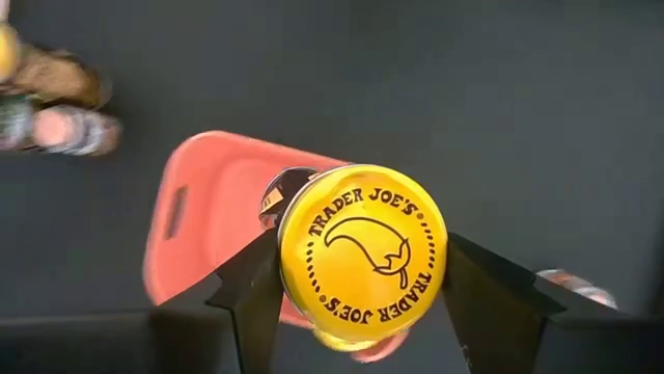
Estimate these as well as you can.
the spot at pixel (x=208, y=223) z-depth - 12.7 inches
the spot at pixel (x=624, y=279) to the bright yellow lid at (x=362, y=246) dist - 14.4 inches
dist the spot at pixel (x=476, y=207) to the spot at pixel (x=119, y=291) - 14.6 inches
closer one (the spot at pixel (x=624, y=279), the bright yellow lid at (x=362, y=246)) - The bright yellow lid at (x=362, y=246)
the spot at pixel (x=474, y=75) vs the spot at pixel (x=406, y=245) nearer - The spot at pixel (x=406, y=245)
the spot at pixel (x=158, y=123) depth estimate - 13.4 inches
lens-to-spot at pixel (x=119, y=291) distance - 13.6 inches
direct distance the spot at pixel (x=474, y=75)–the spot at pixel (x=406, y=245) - 11.4 inches
